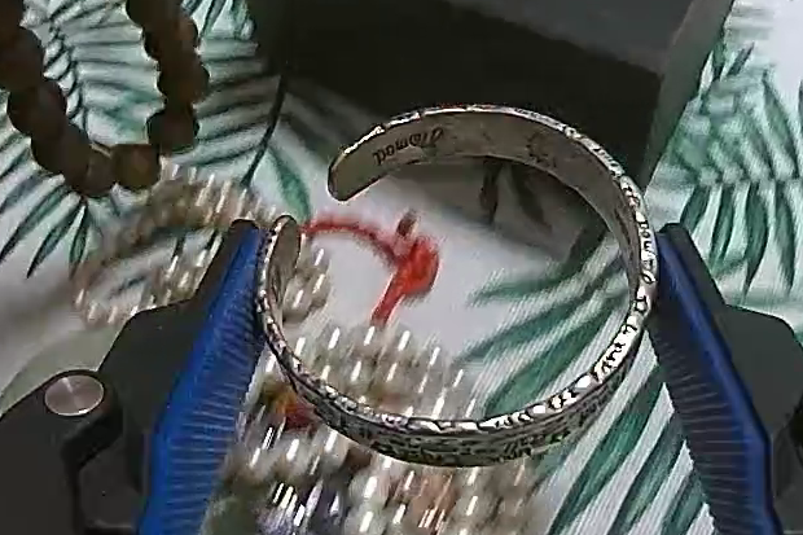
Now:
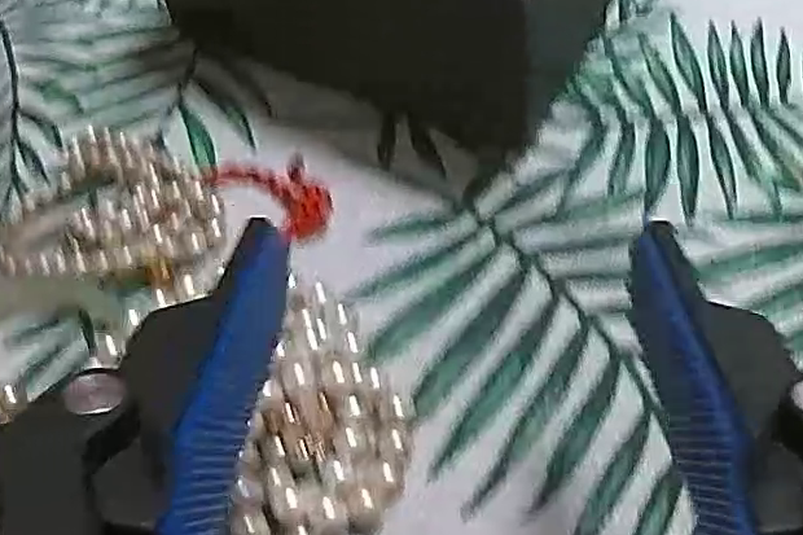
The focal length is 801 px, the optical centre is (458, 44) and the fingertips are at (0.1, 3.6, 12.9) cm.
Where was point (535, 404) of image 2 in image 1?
[647, 469]
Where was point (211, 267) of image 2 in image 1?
[315, 326]
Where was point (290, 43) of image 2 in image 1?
[385, 85]
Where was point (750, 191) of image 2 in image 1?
out of view
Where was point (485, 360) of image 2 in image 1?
[596, 426]
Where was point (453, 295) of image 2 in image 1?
[563, 360]
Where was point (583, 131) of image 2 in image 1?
[684, 193]
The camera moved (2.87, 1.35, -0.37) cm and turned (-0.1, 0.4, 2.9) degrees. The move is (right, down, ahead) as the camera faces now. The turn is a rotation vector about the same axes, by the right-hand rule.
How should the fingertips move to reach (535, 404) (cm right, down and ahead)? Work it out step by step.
Match in image 1: (647, 469)
Lens distortion: too large to triangulate
Depth ≈ 15.8 cm
Right of the camera ≈ 1.6 cm
Down from the camera ≈ 7.7 cm
Offset = (right, down, depth) - fingertips = (1.6, 7.7, 15.8) - (0.1, 3.6, 12.9) = (1.5, 4.1, 2.9) cm
If I closed now, would that point be between the fingertips? no
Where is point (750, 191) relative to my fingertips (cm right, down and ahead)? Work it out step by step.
Match in image 1: out of view, so can't triangulate
Depth ≈ 19.5 cm
Right of the camera ≈ 7.6 cm
Down from the camera ≈ 3.8 cm
Offset = (right, down, depth) - fingertips = (7.6, 3.8, 19.5) - (0.1, 3.6, 12.9) = (7.5, 0.2, 6.6) cm
If I closed now, would that point be between the fingertips? no
